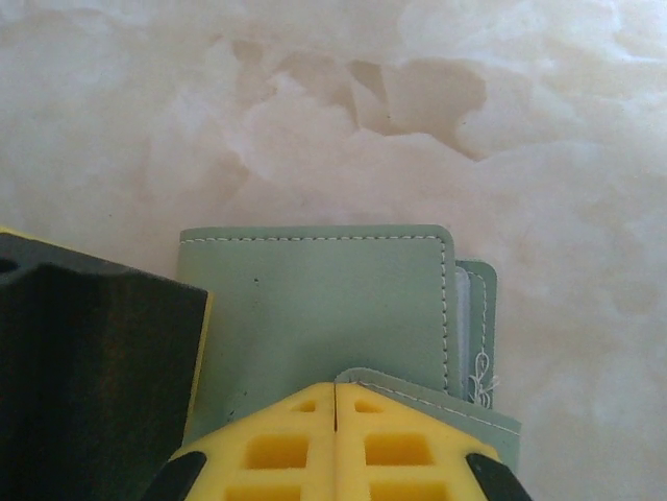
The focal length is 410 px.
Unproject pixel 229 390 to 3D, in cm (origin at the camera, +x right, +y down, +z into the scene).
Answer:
(-2.6, 3.3, 10.1)

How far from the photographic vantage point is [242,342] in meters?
0.101

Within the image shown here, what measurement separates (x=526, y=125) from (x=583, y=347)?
61 mm

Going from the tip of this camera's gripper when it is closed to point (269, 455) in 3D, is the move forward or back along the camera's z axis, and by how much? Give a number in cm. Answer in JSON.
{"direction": "back", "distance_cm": 2.1}

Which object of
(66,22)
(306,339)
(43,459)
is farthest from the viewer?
(66,22)

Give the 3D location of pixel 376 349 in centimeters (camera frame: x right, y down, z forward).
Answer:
(1.0, 2.2, 9.7)

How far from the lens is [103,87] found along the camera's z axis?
120 mm

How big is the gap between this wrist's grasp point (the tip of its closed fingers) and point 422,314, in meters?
0.030

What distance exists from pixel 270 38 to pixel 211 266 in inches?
2.74

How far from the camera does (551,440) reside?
0.103m

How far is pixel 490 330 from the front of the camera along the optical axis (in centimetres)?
10.6

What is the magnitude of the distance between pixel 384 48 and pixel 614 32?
0.065 meters

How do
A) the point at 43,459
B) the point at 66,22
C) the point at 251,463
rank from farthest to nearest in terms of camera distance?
the point at 66,22, the point at 251,463, the point at 43,459

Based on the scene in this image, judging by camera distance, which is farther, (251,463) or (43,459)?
(251,463)

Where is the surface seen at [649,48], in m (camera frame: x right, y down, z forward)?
(0.089, -0.058, 0.114)

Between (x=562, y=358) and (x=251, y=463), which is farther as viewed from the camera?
(x=562, y=358)

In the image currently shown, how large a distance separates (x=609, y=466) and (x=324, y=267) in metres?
0.087

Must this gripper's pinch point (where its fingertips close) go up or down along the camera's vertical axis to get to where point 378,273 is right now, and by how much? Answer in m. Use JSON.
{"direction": "up", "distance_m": 0.031}

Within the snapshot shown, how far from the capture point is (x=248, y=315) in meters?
0.102

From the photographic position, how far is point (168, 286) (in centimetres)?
6.0

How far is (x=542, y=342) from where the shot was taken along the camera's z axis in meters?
0.106

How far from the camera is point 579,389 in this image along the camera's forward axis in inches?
4.11

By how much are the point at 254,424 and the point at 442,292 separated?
0.167ft

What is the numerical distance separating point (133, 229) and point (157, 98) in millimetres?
39

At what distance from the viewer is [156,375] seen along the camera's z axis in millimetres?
62

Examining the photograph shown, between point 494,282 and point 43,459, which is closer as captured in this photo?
point 43,459

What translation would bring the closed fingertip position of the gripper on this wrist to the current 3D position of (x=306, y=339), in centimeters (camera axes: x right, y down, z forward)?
(-0.7, -1.5, 0.6)
